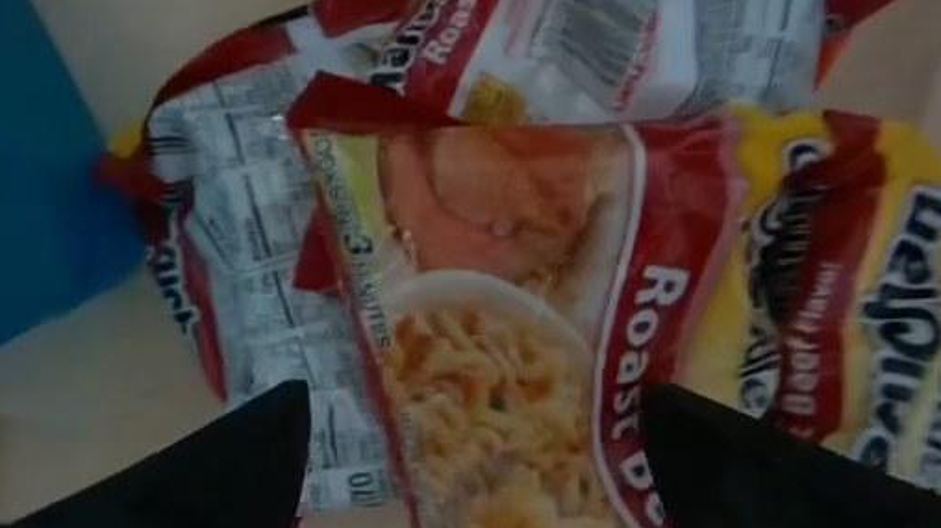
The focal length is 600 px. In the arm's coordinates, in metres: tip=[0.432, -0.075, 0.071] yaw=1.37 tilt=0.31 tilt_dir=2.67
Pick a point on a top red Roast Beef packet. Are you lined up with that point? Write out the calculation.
Top red Roast Beef packet: pixel (519, 339)
Where the gripper would land: (486, 411)
Offset right in the picture ≈ 0.005 m
Offset up in the picture ≈ 0.013 m
Picture right, in the arm's axes = (cos(yaw), sin(yaw)) = (cos(1.37), sin(1.37)) = (0.199, 0.980)
Picture up, in the arm's axes = (-sin(yaw), cos(yaw)) = (-0.980, 0.199)
Move = offset right × picture right + offset up × picture up = 0.005 × (0.199, 0.980) + 0.013 × (-0.980, 0.199) = (-0.012, 0.007) m
New position = tip + move = (0.432, -0.075) + (-0.012, 0.007) = (0.420, -0.068) m
Length of the move = √((-0.012)² + 0.007²) = 0.014 m
Lined up (within 0.02 m)? 0.014 < 0.02, so yes
